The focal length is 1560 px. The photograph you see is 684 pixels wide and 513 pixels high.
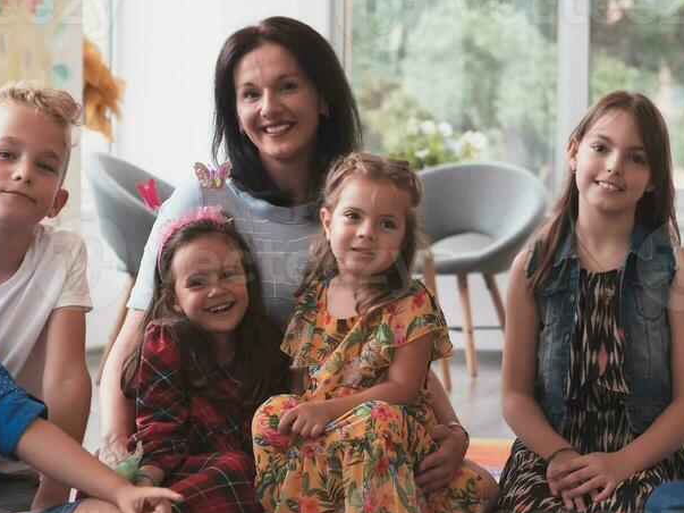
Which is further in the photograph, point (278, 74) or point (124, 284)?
point (124, 284)

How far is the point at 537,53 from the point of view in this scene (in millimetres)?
6241

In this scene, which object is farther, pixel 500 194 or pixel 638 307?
pixel 500 194

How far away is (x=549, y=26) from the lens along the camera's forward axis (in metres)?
6.23

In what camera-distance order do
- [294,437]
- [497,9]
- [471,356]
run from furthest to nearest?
[497,9], [471,356], [294,437]

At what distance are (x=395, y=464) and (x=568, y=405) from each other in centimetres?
42

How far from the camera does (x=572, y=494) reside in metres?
2.44

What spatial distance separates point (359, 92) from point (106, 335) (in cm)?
143

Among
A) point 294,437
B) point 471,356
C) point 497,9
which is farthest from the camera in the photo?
point 497,9

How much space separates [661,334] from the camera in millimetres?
2550

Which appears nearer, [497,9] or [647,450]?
[647,450]

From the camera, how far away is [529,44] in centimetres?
624

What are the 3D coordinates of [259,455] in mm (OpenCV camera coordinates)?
(-124, 300, 2355)

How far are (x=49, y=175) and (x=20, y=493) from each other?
0.48 meters

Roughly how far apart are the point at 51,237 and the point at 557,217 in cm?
83

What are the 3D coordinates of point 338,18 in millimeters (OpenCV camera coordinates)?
(-11, -968, 6392)

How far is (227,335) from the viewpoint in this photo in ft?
8.37

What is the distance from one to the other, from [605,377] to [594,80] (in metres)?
3.79

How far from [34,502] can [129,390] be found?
0.27 metres

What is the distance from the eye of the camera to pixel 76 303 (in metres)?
2.42

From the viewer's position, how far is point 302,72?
2636 millimetres

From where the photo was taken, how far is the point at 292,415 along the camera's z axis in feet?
7.55

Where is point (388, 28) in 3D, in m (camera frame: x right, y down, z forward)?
(0.19, -0.93, 6.41)
